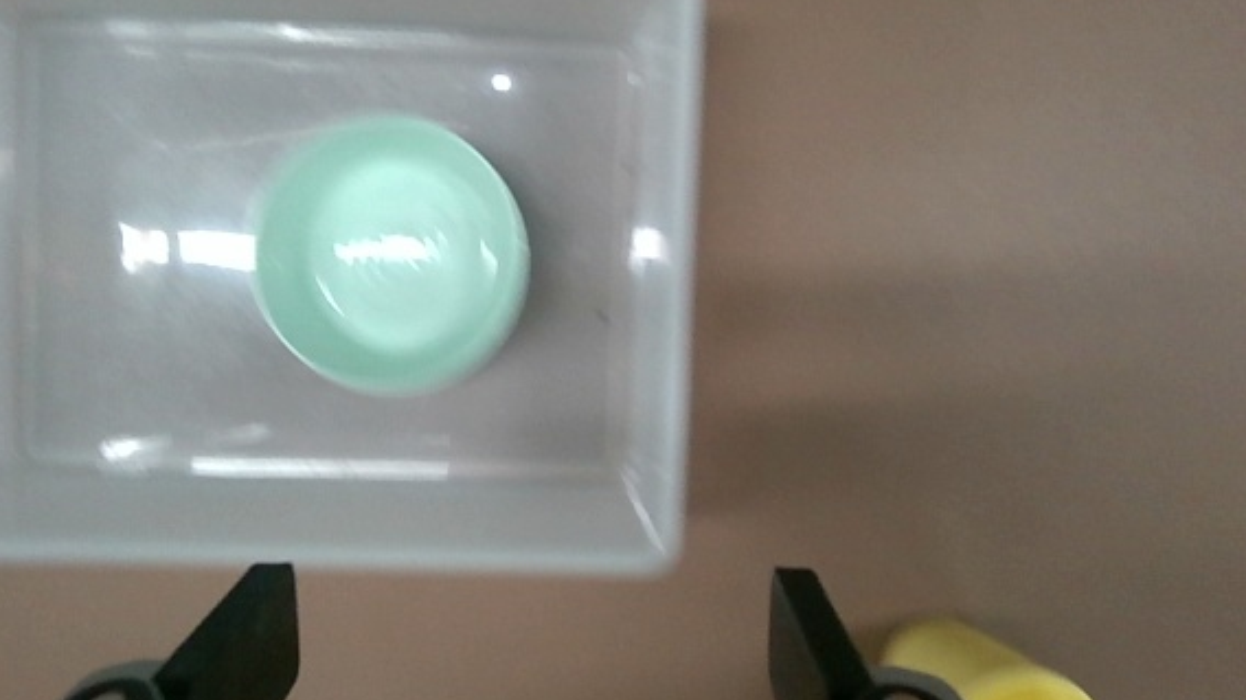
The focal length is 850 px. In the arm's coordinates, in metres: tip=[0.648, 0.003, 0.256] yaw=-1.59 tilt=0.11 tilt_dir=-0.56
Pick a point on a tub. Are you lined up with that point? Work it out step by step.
Tub: at (665, 271)
Spot straight below the gripper: (538, 430)
Offset right in the image ≈ 0.054 m
Offset up in the image ≈ 0.074 m
Image right, in the arm's axes = (cos(yaw), sin(yaw)) = (cos(-1.59), sin(-1.59)) = (-0.019, -1.000)
Image up, in the arm's axes = (-sin(yaw), cos(yaw)) = (1.000, -0.019)
Move = offset right · image right + offset up · image up = 0.054 · (-0.019, -1.000) + 0.074 · (1.000, -0.019) = (0.073, -0.055) m
Target = tip + move = (0.648, 0.003) + (0.073, -0.055) = (0.721, -0.052) m
Distance to move = √(0.073² + (-0.055)²) = 0.091 m
Lined up (within 0.02 m)? 0.091 ≥ 0.02, so no
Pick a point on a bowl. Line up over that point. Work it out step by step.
Bowl: at (393, 255)
Spot straight below the gripper: (538, 430)
Offset right in the image ≈ -0.068 m
Offset up in the image ≈ 0.088 m
Image right, in the arm's axes = (cos(yaw), sin(yaw)) = (cos(-1.59), sin(-1.59)) = (-0.019, -1.000)
Image up, in the arm's axes = (-sin(yaw), cos(yaw)) = (1.000, -0.019)
Move = offset right · image right + offset up · image up = -0.068 · (-0.019, -1.000) + 0.088 · (1.000, -0.019) = (0.089, 0.066) m
Target = tip + move = (0.648, 0.003) + (0.089, 0.066) = (0.737, 0.069) m
Distance to move = √(0.089² + 0.066²) = 0.111 m
Lined up before the move (within 0.02 m)? 0.111 ≥ 0.02, so no
